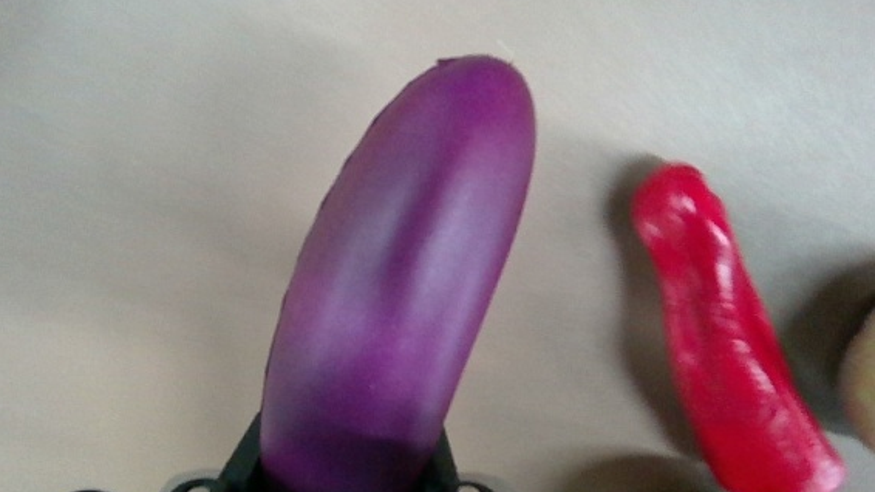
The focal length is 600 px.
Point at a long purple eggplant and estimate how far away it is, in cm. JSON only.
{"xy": [408, 240], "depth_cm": 10.4}
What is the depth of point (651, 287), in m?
0.227
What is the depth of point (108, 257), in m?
0.241
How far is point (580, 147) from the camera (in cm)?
21.4
